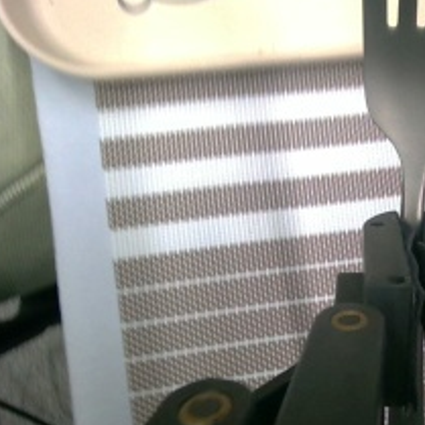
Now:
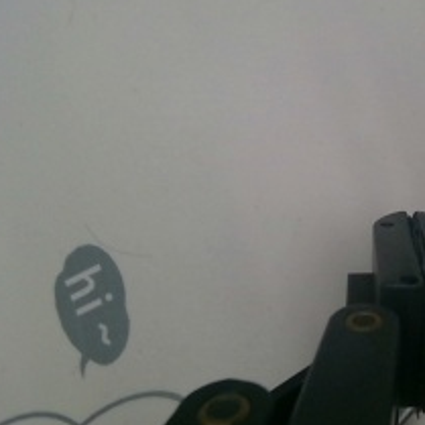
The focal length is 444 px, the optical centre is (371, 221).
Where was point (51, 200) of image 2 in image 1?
out of view
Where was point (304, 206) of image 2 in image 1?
out of view
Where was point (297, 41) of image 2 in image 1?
out of view
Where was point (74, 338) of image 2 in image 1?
out of view
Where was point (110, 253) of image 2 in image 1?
out of view
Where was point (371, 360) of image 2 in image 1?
on the gripper
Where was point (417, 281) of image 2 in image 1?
on the gripper
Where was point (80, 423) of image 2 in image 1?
out of view
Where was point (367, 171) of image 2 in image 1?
out of view
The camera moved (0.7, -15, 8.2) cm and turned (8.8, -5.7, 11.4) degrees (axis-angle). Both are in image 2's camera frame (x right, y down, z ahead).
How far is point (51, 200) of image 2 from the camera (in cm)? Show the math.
In image 1: out of view, so can't triangulate
Estimated depth ≈ 12.5 cm
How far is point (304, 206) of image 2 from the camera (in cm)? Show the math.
In image 1: out of view, so can't triangulate
Estimated depth ≈ 12.4 cm
